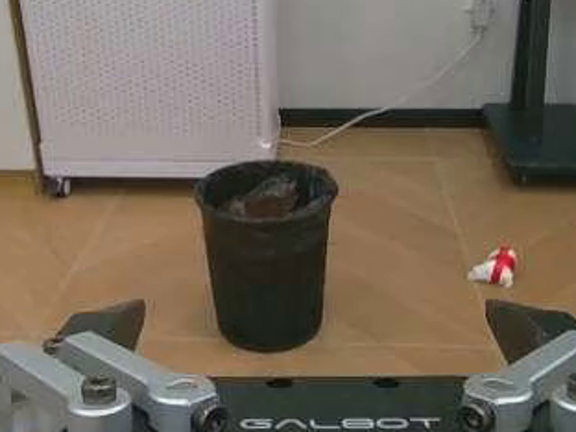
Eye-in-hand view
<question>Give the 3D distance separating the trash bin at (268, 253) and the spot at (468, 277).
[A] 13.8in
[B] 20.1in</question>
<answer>[B]</answer>
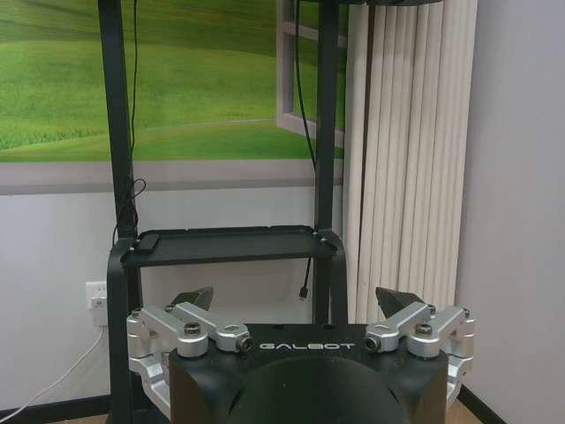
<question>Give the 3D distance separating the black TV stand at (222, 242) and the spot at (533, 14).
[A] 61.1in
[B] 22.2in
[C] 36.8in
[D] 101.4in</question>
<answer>[C]</answer>
